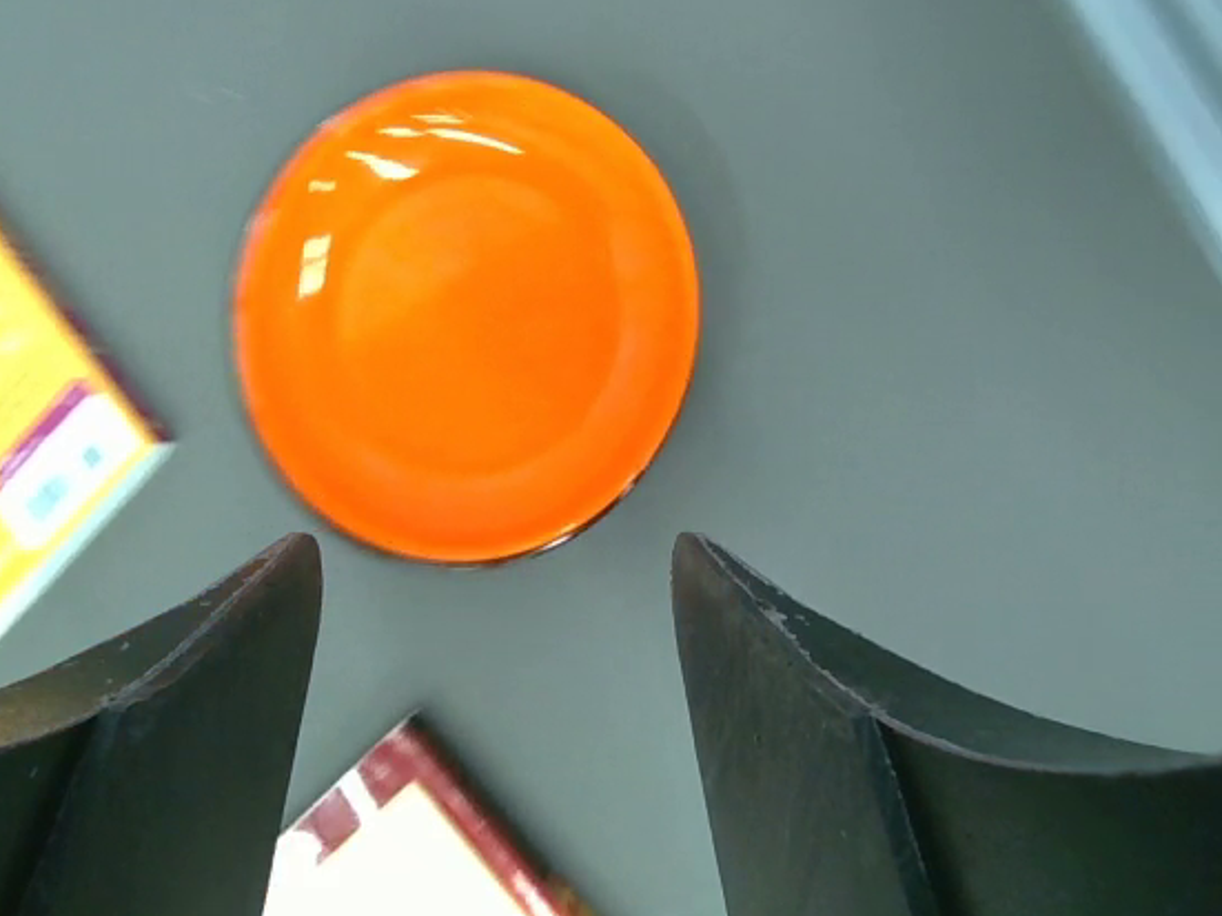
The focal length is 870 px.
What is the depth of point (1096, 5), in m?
0.244
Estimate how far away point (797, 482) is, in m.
0.267
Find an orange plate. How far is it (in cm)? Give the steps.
Pixel: (469, 313)
Edge pixels: (467, 72), (467, 562)
Apparent size = 562 − 72 = 490 px
Real size ≈ 15.6 cm
Depth = focal length × real size / apparent size = 870 × 15.6 / 490 = 27.7 cm
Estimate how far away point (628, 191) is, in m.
0.266
